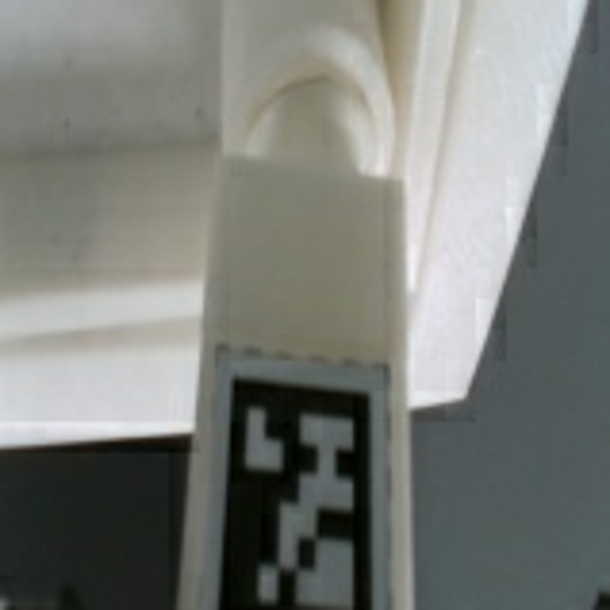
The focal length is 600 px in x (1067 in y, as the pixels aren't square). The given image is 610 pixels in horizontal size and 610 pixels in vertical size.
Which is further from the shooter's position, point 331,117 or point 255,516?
point 331,117

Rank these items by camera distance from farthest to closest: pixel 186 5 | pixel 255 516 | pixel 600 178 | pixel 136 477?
pixel 136 477 → pixel 600 178 → pixel 186 5 → pixel 255 516

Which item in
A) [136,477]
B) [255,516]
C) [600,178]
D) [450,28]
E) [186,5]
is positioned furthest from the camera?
[136,477]

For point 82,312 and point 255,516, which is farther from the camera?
point 82,312

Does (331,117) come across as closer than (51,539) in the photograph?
Yes

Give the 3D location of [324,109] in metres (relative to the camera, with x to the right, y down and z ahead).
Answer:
(0.003, -0.020, 0.109)

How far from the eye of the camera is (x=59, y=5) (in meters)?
0.128

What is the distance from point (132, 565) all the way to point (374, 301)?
0.178m

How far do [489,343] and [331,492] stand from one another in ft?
0.421

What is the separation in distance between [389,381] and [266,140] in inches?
1.41

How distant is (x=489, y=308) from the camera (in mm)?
142

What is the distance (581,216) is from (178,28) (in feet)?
0.388

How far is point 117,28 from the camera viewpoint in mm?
132

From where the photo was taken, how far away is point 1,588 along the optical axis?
23.9 cm

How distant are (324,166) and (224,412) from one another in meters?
0.031

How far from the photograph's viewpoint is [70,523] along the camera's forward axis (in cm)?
22.3

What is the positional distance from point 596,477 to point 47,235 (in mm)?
215

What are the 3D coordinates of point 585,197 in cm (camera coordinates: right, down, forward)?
(8.0, -1.7, 17.4)

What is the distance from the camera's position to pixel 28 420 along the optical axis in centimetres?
14.1

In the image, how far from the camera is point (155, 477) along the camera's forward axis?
21.5cm

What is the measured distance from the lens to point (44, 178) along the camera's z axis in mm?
142

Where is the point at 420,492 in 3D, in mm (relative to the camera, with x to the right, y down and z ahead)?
(45, 42, 239)

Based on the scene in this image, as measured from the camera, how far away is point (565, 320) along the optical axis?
19.9 centimetres
